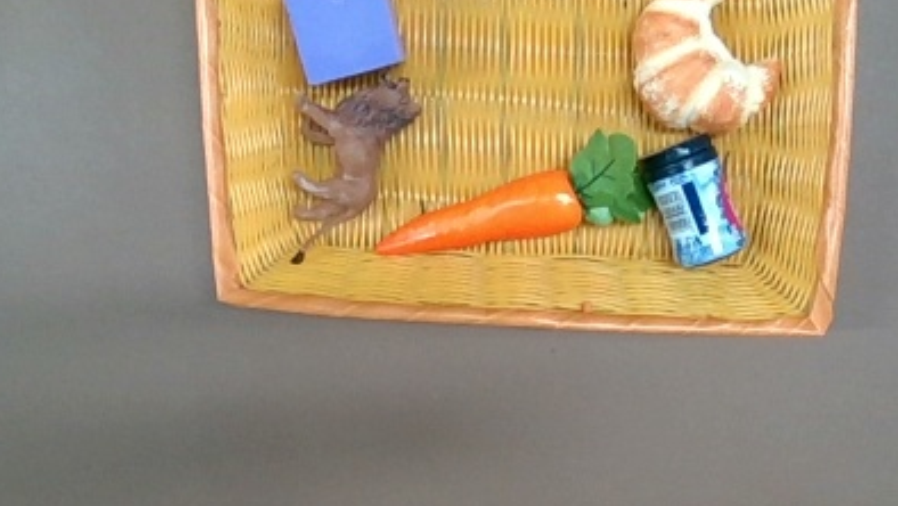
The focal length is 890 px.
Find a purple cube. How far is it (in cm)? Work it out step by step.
Position in the image: (340, 10)
Edges: (295, 35), (392, 9)
Span in pixels = √((392 - 295)² + (35 - 9)²) = 100 px
Real span ≈ 6.1 cm
Distance from the camera = focal length × real span / span in pixels = 890 × 6.1 / 100 = 54.3 cm
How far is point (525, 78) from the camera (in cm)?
58.9
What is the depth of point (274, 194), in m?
0.593
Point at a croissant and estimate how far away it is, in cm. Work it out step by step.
Position in the image: (694, 85)
Edges: (650, 4), (741, 123)
Span in pixels = √((741 - 650)² + (123 - 4)²) = 150 px
Real span ≈ 9.5 cm
Distance from the camera = focal length × real span / span in pixels = 890 × 9.5 / 150 = 56.4 cm
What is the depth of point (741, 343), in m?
0.612
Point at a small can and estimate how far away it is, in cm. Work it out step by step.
Position in the image: (684, 176)
Edges: (672, 148), (717, 257)
Span in pixels = √((717 - 672)² + (257 - 148)²) = 118 px
Real span ≈ 7.5 cm
Distance from the camera = focal length × real span / span in pixels = 890 × 7.5 / 118 = 56.6 cm
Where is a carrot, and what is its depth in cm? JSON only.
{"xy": [548, 203], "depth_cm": 57.4}
